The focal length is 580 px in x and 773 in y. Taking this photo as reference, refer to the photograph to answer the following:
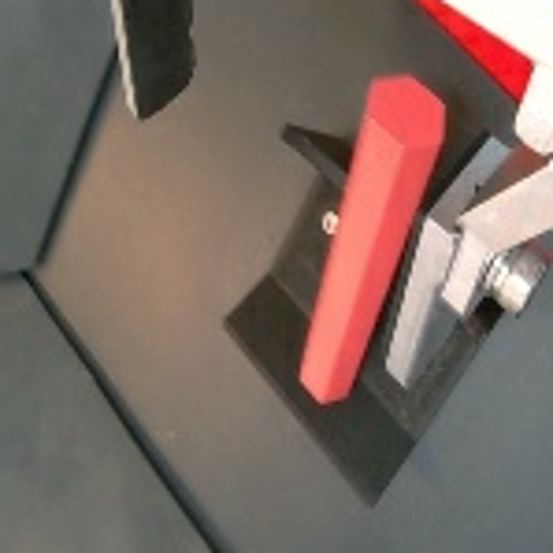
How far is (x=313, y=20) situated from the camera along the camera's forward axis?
0.355 m

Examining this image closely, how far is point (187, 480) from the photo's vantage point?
0.420 meters

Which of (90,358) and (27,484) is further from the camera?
(90,358)

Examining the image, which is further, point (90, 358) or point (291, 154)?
point (90, 358)

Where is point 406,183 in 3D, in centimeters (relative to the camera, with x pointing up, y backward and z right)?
(2.7, -23.2, 5.1)

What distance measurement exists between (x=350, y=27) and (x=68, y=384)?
285 millimetres

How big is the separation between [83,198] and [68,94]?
6.0 centimetres

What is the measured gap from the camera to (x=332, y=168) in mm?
293

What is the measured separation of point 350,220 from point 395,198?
25 mm

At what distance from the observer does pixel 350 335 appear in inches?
11.63

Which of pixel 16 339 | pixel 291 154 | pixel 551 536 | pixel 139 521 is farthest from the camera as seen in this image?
pixel 16 339

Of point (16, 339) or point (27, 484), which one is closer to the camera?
point (27, 484)

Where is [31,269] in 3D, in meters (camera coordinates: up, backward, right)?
(0.004, -0.477, -0.206)

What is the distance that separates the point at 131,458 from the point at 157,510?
0.118 ft

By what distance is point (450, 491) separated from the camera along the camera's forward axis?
13.19 inches

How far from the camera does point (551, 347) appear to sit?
1.010ft

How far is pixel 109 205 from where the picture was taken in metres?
0.436

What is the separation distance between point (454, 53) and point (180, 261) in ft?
0.671

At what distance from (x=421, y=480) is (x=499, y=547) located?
4.9 centimetres

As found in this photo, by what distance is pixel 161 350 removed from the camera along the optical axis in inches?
16.66

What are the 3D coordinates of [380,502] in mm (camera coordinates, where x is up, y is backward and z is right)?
(-105, -355, 64)

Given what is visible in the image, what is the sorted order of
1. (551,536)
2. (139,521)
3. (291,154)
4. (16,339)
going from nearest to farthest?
(551,536)
(291,154)
(139,521)
(16,339)

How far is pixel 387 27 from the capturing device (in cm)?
33.6
